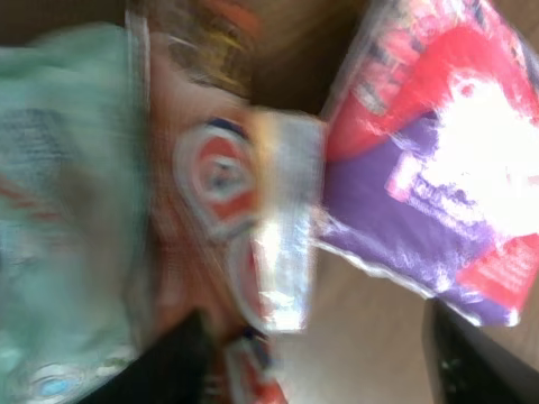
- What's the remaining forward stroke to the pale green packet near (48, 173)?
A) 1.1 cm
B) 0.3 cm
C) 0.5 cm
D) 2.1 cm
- D)
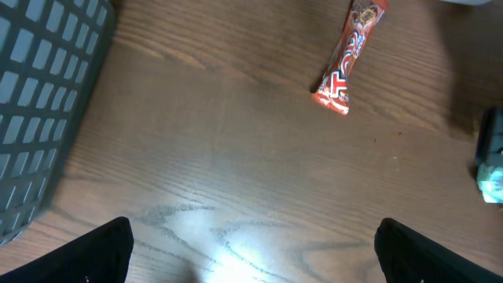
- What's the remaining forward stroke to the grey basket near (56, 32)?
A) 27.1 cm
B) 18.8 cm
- B)
